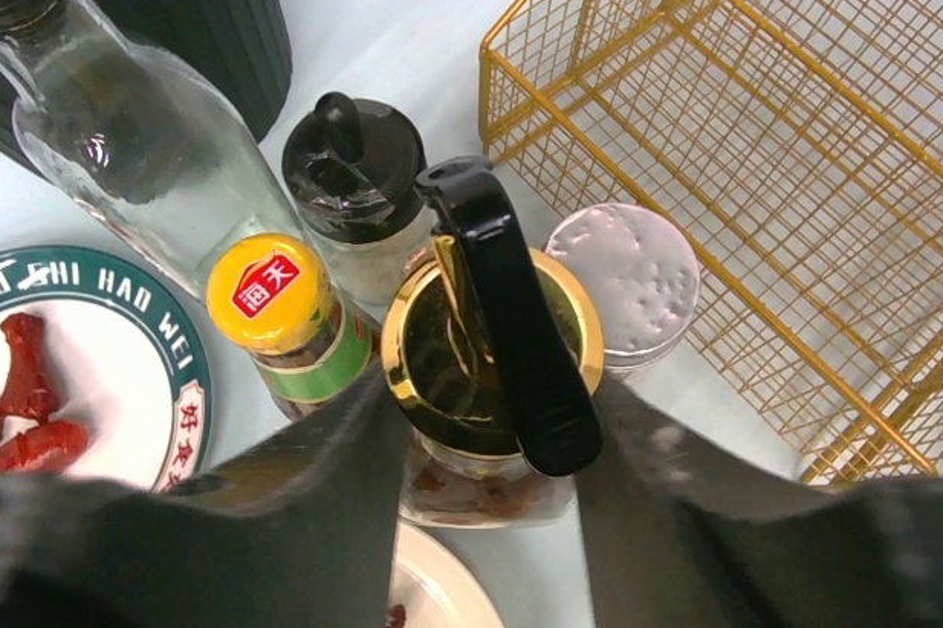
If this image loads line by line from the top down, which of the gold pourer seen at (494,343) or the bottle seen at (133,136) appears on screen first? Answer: the bottle
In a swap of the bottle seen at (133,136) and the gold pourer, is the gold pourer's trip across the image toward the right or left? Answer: left
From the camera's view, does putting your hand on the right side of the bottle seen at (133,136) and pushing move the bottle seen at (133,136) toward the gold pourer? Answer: no
